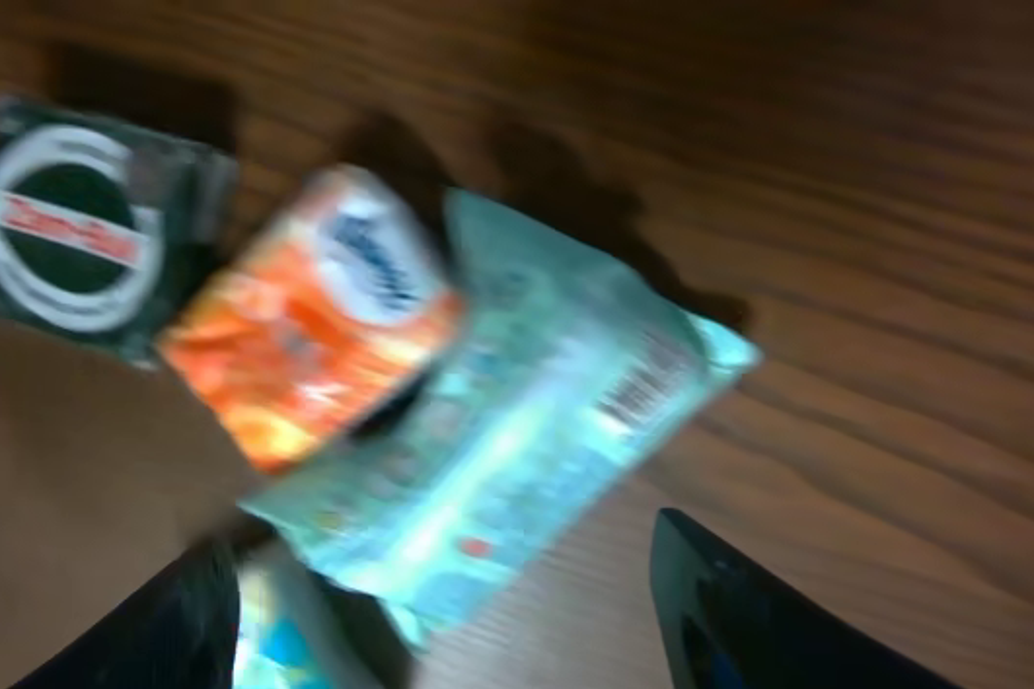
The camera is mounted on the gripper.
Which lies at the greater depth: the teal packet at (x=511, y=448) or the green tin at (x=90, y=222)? The green tin is farther.
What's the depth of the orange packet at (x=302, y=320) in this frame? That's 15.9 centimeters.
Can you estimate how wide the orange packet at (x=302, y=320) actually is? It's about 7.3 centimeters across.
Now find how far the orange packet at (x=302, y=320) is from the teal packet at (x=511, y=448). 6.0 centimeters
